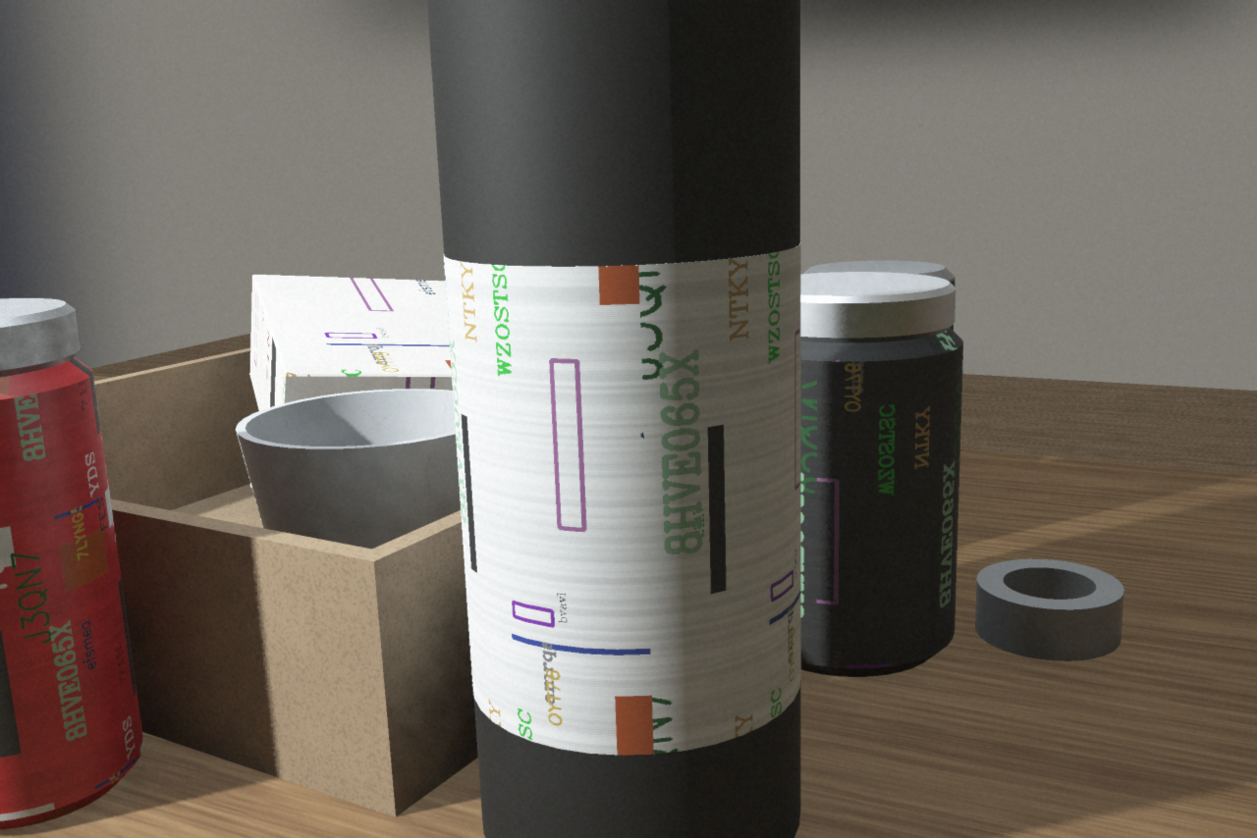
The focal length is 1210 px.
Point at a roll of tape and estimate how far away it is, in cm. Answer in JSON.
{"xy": [1047, 618], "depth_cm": 41.7}
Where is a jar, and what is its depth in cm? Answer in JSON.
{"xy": [878, 470], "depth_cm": 38.9}
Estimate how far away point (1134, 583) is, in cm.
48.7
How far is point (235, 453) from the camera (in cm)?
65.1
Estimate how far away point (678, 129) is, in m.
0.26
